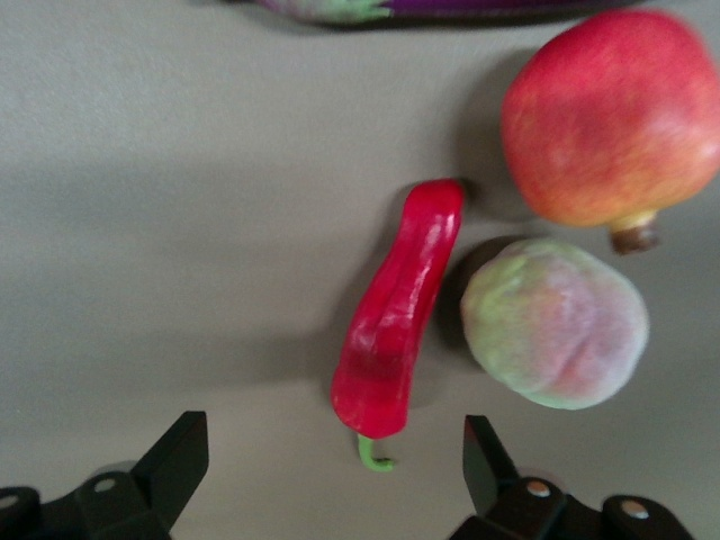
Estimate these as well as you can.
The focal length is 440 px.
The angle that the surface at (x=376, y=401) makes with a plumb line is 84 degrees.
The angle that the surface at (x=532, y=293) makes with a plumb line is 36 degrees.
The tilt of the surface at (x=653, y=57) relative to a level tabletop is 30 degrees.
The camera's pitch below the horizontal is 70 degrees.
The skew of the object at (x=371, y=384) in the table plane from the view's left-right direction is 81 degrees.
